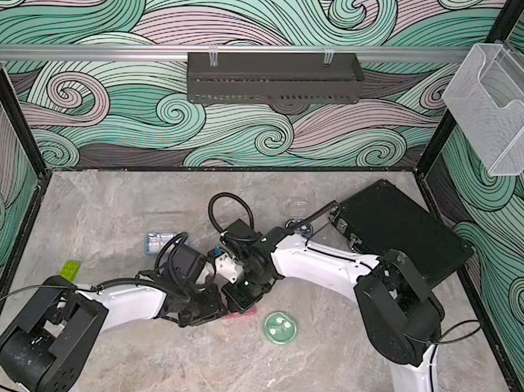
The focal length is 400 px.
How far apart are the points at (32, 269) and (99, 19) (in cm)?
63.1
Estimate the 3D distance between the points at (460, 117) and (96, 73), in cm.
91.8
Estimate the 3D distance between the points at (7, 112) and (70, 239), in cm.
38.3
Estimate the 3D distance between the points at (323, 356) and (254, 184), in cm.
52.4
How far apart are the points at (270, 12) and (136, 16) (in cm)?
30.7
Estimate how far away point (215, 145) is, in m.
1.20
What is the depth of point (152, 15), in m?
0.92
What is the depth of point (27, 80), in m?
1.05
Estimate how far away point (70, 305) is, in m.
0.52
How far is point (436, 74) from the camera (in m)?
1.04
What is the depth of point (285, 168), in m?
1.26
